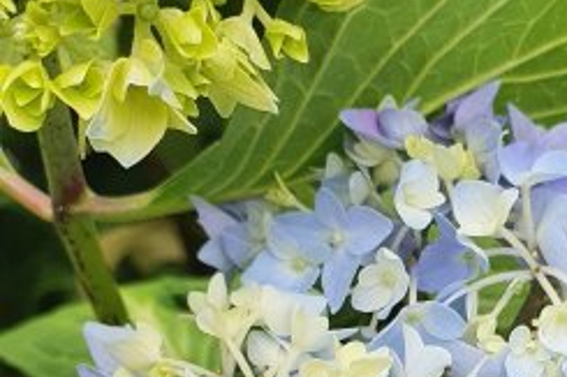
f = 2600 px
### Let me know the depth of the flower stalk near (x=75, y=218).
About 0.548 m.

